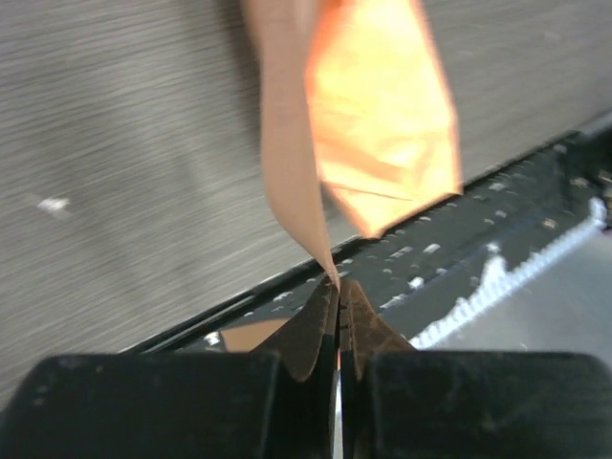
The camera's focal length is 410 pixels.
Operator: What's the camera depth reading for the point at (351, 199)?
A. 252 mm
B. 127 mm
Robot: A
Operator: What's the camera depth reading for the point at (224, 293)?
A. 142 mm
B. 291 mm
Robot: B
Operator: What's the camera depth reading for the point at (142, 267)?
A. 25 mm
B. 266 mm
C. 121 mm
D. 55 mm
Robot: B
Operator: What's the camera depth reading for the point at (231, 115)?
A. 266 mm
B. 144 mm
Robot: A
